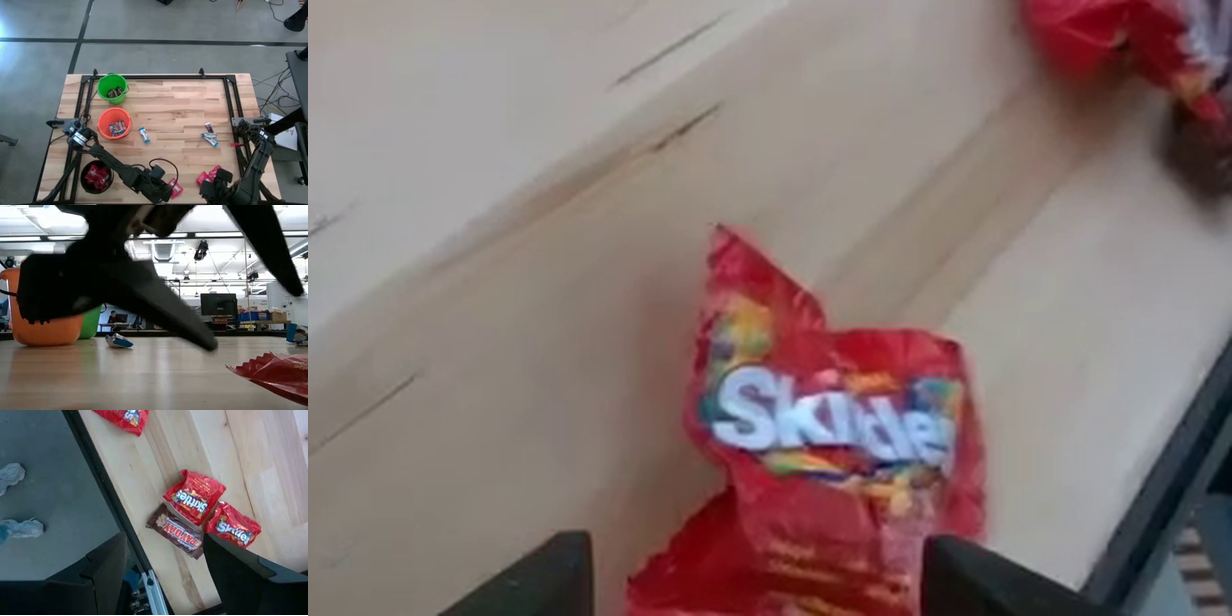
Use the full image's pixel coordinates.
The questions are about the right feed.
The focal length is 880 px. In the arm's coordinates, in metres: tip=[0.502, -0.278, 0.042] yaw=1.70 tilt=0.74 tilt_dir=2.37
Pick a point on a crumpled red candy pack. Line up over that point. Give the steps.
Crumpled red candy pack: at (834, 503)
Going straight down, the gripper lands at: (672, 561)
Offset right in the picture ≈ 0.028 m
Offset up in the picture ≈ 0.008 m
Picture right, in the arm's axes = (cos(yaw), sin(yaw)) = (cos(1.70), sin(1.70)) = (-0.129, 0.992)
Picture up, in the arm's axes = (-sin(yaw), cos(yaw)) = (-0.992, -0.129)
Move = offset right × picture right + offset up × picture up = 0.028 × (-0.129, 0.992) + 0.008 × (-0.992, -0.129) = (-0.012, 0.027) m
New position = tip + move = (0.502, -0.278) + (-0.012, 0.027) = (0.490, -0.251) m
Length of the move = √((-0.012)² + 0.027²) = 0.030 m
Already lined up (within 0.02 m)? 0.030 ≥ 0.02, so no
